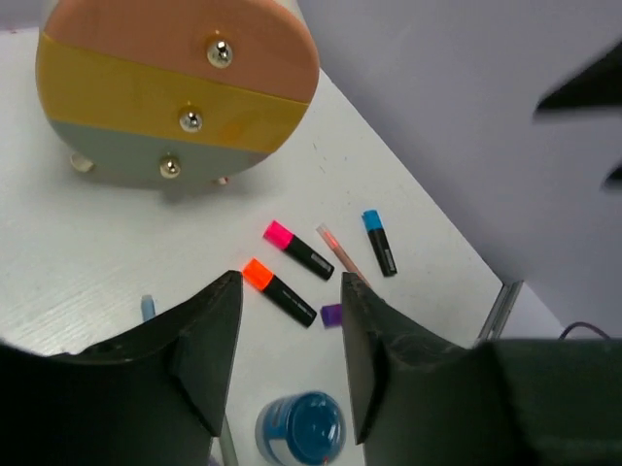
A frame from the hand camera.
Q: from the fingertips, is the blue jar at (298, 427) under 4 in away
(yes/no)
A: no
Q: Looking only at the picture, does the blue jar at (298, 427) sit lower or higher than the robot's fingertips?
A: lower
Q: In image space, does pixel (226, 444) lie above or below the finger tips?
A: below
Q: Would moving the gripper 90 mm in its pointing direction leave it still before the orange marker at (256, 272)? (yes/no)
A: yes
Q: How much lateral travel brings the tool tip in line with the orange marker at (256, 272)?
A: 0.052 m left
